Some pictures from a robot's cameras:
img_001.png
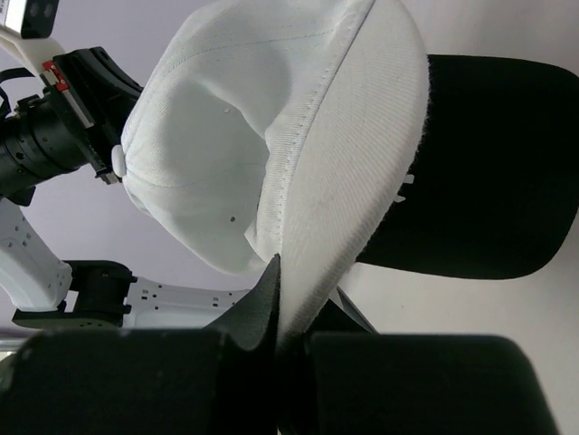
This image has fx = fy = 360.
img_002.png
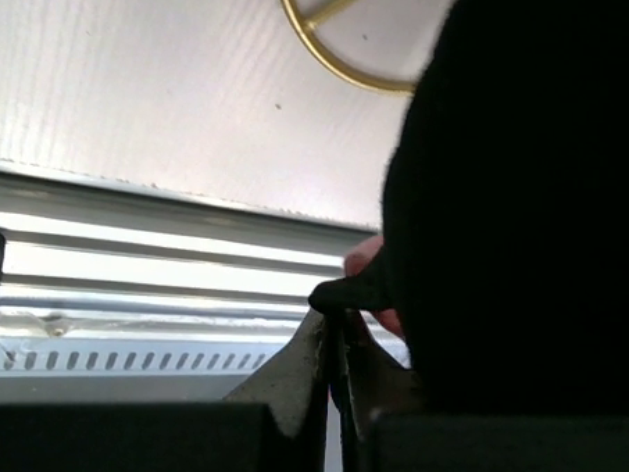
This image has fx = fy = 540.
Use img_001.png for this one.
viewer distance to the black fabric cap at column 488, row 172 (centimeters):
20.6
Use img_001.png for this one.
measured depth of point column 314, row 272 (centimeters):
8.4
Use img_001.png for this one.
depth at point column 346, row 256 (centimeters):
7.8
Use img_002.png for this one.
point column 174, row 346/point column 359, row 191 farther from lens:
point column 174, row 346
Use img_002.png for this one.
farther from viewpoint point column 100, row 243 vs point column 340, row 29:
point column 100, row 243
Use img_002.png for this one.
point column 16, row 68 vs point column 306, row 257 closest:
point column 16, row 68
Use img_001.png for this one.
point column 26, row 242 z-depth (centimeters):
38.8
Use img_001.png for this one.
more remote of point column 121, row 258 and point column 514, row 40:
point column 121, row 258
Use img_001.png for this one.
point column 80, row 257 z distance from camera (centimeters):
82.1
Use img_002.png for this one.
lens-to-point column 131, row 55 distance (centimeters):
19.8
